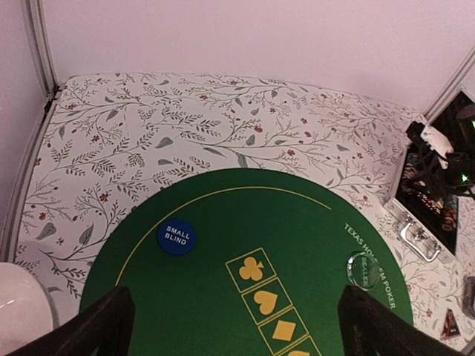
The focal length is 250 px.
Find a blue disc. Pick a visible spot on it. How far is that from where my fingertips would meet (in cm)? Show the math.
Where the fingertips would meet: at (236, 302), depth ≈ 9.4 cm
Blue disc: at (177, 235), depth ≈ 30.8 cm
Forward = object depth - fingertip depth = 30.8 - 9.4 = 21.4 cm
Right of the fingertips ≈ -7.4 cm
Down from the fingertips ≈ 2.5 cm
Distance = √(forward² + right² + down²) = √(21.4² + (-7.4)² + 2.5²) = 22.8 cm
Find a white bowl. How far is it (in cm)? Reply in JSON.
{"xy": [35, 311], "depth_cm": 18.5}
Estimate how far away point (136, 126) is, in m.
0.401
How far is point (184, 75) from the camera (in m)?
0.511
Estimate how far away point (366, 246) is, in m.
0.364
